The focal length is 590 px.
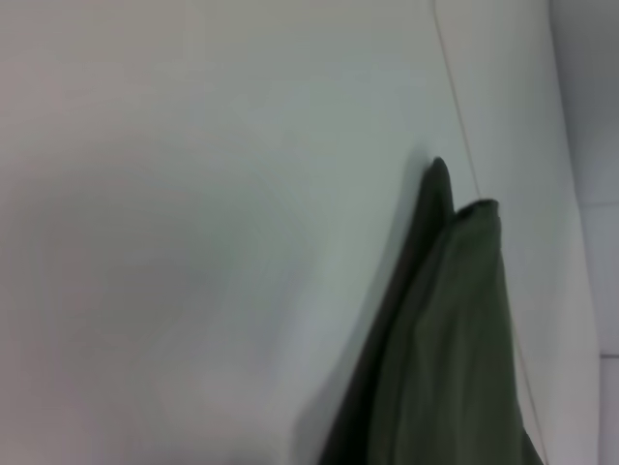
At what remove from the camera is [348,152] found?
0.246 m

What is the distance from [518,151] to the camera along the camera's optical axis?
60.0 centimetres

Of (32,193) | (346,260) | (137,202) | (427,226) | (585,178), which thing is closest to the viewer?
(32,193)

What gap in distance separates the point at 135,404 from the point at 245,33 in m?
0.114

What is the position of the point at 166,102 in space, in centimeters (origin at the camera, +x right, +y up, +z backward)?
(-3.4, 3.4, -14.9)

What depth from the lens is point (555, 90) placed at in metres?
0.880

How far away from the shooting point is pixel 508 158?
21.57 inches

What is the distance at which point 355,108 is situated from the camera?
256 millimetres

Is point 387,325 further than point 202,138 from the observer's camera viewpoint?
Yes

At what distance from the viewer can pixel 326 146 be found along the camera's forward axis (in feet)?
0.747

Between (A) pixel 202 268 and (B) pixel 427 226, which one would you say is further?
(B) pixel 427 226

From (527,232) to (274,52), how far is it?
48.6cm

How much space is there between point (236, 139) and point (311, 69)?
0.063 m

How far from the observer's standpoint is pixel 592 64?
898 mm

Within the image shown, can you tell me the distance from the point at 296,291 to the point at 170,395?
0.219ft

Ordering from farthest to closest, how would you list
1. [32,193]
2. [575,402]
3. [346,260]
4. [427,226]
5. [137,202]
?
[575,402] > [427,226] > [346,260] > [137,202] > [32,193]

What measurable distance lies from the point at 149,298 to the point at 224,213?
0.038 meters

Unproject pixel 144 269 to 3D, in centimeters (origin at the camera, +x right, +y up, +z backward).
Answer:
(-3.7, -0.8, -13.8)

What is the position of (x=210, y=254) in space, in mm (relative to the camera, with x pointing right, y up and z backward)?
(-25, -5, -160)

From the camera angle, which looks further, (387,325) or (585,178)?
(585,178)

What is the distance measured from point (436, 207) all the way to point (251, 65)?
0.177 m

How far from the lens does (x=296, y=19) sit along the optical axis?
0.213 metres

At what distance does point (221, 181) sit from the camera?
166mm
